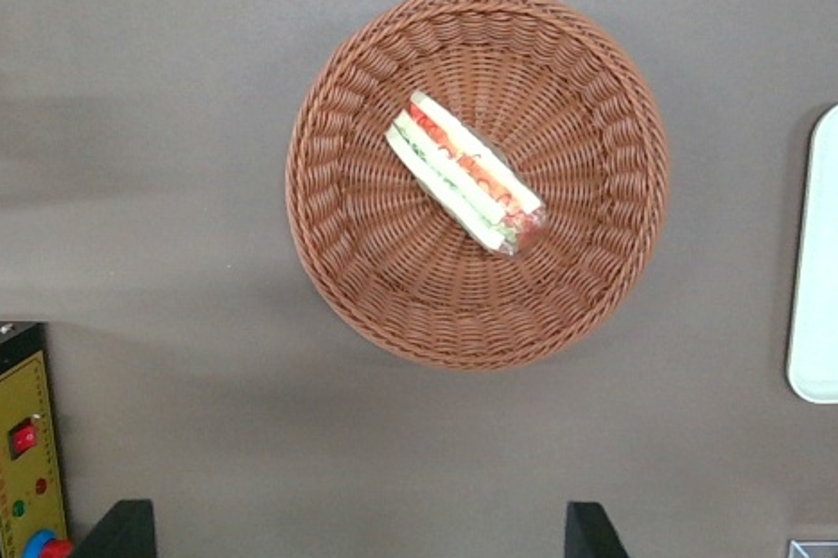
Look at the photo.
Along where the gripper points, the separation between its tips and the sandwich is 13.5 inches.
Aligning the fingers with the round reddish-brown wicker basket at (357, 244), as seen in the wrist camera, takes a vertical move of 0.7 inches up.
On the wrist cam picture, the sandwich is away from where the fingers aim, vertically, by 3.0 inches up.
The approach depth from the fingertips to the round reddish-brown wicker basket is about 17.2 inches.
The TCP must translate sideways to align with the round reddish-brown wicker basket, by 1.4 inches left.
Measured against the claw, the sandwich lies right.
